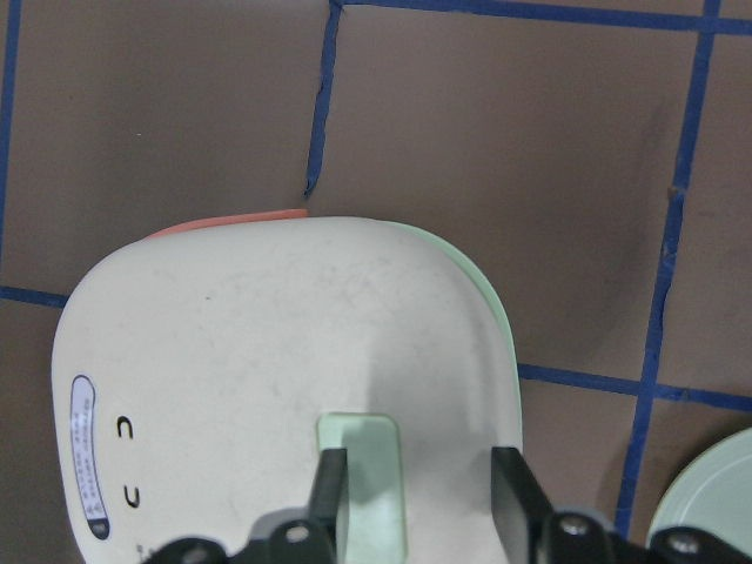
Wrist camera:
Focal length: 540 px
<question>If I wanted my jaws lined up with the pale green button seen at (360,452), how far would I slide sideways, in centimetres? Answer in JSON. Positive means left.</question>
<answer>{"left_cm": 1.8}</answer>
